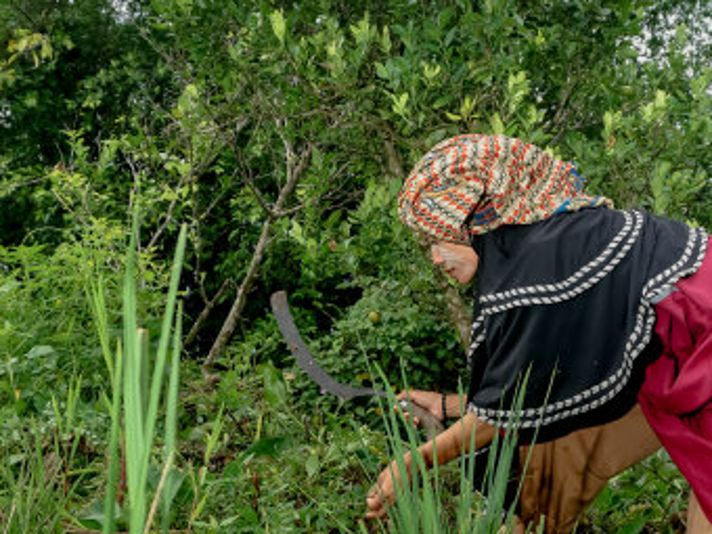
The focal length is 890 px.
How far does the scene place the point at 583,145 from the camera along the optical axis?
3453 millimetres

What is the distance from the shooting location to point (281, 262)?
25.6 ft

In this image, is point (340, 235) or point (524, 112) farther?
point (340, 235)

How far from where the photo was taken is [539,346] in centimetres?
207

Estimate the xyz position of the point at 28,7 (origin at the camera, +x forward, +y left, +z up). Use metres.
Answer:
(10.55, 3.72, 2.95)

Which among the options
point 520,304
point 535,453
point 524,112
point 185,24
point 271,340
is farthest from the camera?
point 271,340

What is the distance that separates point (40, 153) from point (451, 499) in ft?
31.2

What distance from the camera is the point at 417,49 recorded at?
334 centimetres

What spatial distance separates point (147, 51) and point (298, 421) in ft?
26.1

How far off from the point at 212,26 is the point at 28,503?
2612 millimetres

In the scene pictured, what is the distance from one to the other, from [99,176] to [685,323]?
5.80 metres

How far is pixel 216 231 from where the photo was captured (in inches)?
325

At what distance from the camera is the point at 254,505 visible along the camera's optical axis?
2655mm

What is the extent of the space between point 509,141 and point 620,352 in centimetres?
60

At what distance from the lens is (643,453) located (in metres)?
2.55

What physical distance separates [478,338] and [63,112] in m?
9.40

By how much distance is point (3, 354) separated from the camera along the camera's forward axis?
412 cm

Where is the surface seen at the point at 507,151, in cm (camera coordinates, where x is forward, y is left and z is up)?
(223, -38, 29)

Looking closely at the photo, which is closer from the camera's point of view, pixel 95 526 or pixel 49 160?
pixel 95 526

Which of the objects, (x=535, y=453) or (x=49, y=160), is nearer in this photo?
(x=535, y=453)

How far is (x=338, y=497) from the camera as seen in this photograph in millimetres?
2760

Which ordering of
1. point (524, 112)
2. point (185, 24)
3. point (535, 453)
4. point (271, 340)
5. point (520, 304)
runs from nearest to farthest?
point (520, 304) < point (535, 453) < point (524, 112) < point (185, 24) < point (271, 340)

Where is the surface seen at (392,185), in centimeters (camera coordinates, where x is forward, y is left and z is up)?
(349, -15, 32)
